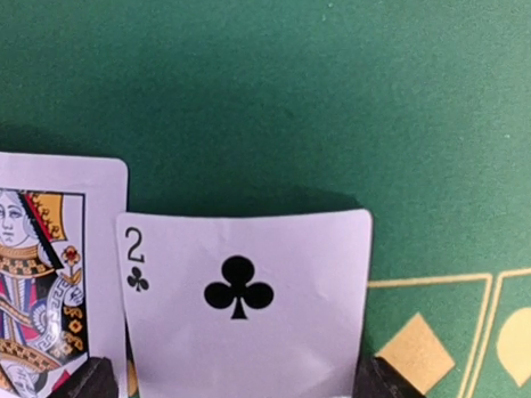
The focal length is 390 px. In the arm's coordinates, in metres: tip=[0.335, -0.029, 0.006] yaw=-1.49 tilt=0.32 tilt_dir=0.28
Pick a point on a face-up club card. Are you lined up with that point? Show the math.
Face-up club card: at (245, 307)
Going straight down, the gripper lands at: (235, 378)
Gap right in the picture: about 0.003 m
Gap up in the picture: about 0.025 m
Picture right, in the arm's axes = (cos(yaw), sin(yaw)) = (cos(-1.49), sin(-1.49)) = (0.081, -0.997)
Picture up, in the arm's axes = (-sin(yaw), cos(yaw)) = (0.997, 0.081)
Move = gap right * picture right + gap up * picture up = 0.003 * (0.081, -0.997) + 0.025 * (0.997, 0.081) = (0.025, -0.001) m
Target = tip + move = (0.335, -0.029) + (0.025, -0.001) = (0.360, -0.030) m
Length of the move = sqrt(0.025^2 + (-0.001)^2) = 0.025 m
Lined up (within 0.02 m)? 0.025 >= 0.02, so no
